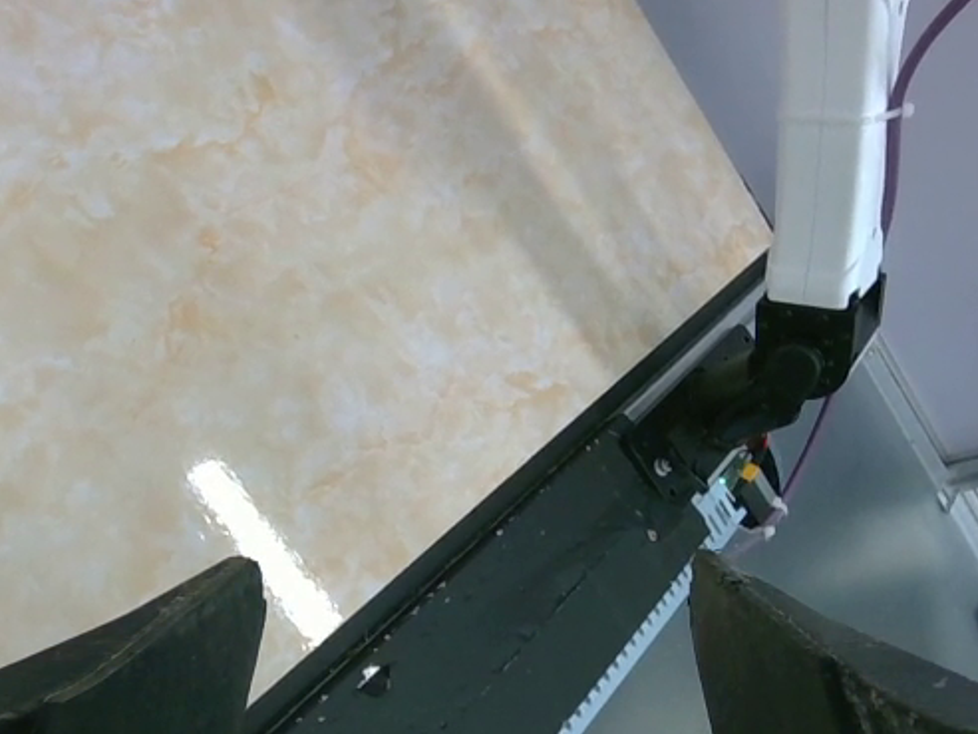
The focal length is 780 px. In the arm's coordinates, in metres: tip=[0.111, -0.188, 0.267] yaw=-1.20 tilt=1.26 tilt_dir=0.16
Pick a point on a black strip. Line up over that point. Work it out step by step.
Black strip: pixel (478, 671)
Where the gripper would land: (168, 664)
Gap right in the image ≈ 0.168 m
Gap up in the image ≈ 0.005 m
Image right, in the arm's axes = (cos(yaw), sin(yaw)) = (cos(-1.20), sin(-1.20)) = (0.362, -0.932)
Image up, in the arm's axes = (-sin(yaw), cos(yaw)) = (0.932, 0.362)
Move = gap right * image right + gap up * image up = 0.168 * (0.362, -0.932) + 0.005 * (0.932, 0.362) = (0.065, -0.155) m
Goal = tip + move = (0.111, -0.188) + (0.065, -0.155) = (0.176, -0.343) m
Distance to move = sqrt(0.065^2 + (-0.155)^2) = 0.168 m
Lined up to begin with (within 0.02 m)? 0.168 >= 0.02, so no
